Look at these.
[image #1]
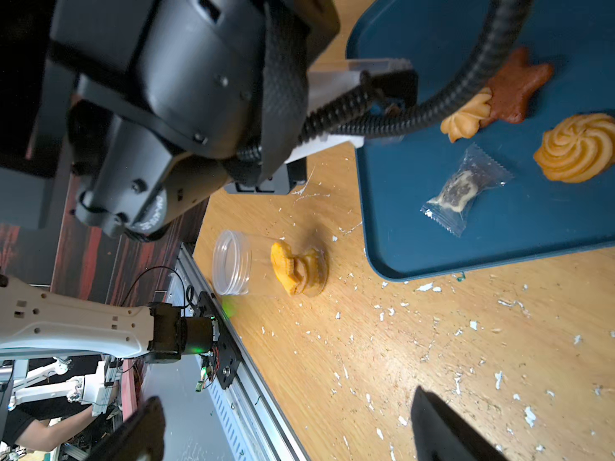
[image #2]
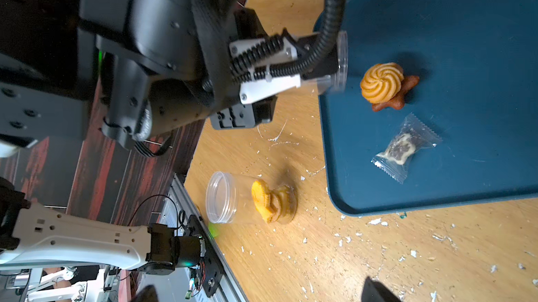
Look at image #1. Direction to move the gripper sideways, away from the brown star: left.
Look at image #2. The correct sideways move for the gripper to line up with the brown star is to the right.
